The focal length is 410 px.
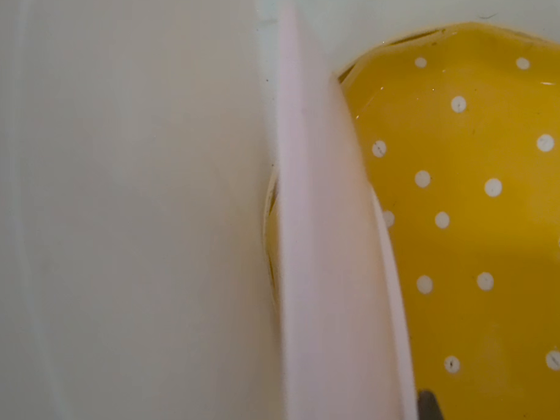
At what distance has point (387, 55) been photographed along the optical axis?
0.189m

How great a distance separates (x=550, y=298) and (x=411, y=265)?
6.6 centimetres

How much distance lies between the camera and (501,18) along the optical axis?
0.199 metres

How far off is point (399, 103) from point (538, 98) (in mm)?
65

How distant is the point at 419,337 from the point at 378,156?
0.087 m

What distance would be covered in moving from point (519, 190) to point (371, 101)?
82mm

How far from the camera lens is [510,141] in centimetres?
16.9

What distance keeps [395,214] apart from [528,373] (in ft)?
0.304

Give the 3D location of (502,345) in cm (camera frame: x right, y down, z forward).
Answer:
(10.4, 6.0, 17.7)

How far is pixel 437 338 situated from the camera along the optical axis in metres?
0.193

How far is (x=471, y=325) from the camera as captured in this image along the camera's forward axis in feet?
0.606

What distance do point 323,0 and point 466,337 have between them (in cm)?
19.1

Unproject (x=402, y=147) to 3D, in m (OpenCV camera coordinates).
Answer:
(0.061, -0.029, 0.194)

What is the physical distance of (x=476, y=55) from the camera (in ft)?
0.561

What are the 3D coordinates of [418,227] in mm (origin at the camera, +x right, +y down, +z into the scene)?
(68, 8, 194)

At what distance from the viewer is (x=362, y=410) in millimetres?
60

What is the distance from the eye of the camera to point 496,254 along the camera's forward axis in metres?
0.177

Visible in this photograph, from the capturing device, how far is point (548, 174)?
161mm
